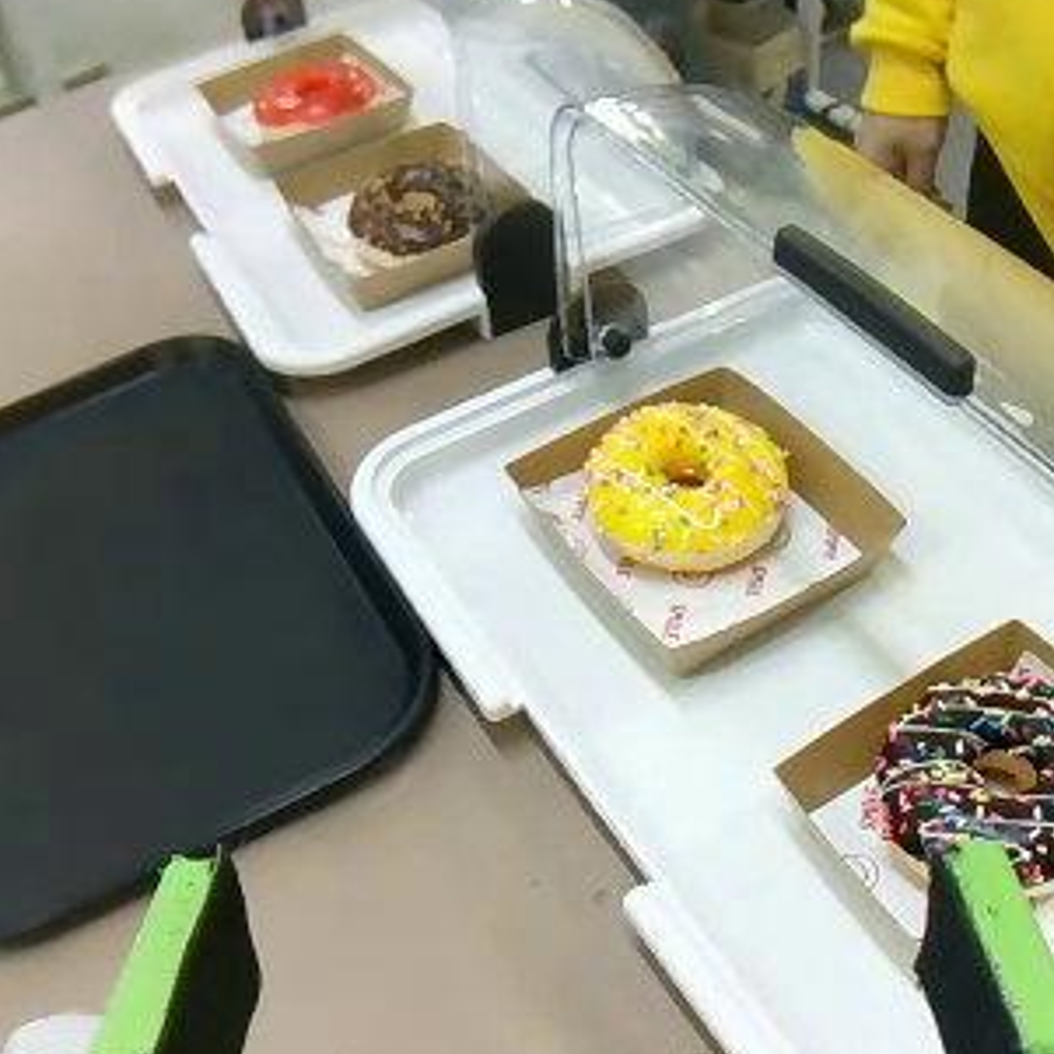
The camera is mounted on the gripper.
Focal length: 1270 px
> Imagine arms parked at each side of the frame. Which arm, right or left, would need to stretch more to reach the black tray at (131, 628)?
Right.
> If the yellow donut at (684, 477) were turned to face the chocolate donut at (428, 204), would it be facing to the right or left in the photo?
Left.
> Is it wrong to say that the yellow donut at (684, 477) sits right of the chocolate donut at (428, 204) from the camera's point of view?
No.
